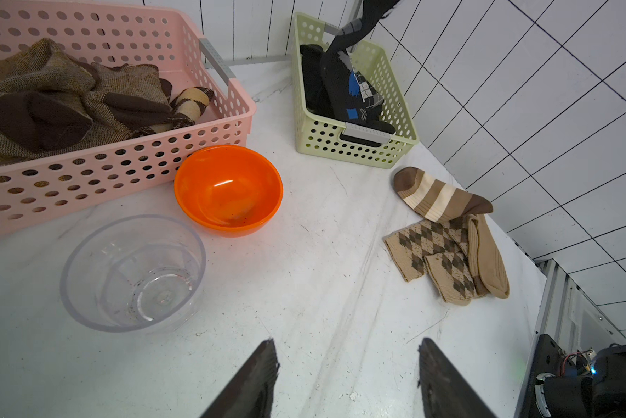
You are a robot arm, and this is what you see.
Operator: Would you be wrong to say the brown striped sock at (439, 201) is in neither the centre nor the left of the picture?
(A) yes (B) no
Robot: B
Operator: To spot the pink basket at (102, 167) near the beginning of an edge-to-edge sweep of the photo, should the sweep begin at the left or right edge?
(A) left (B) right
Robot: A
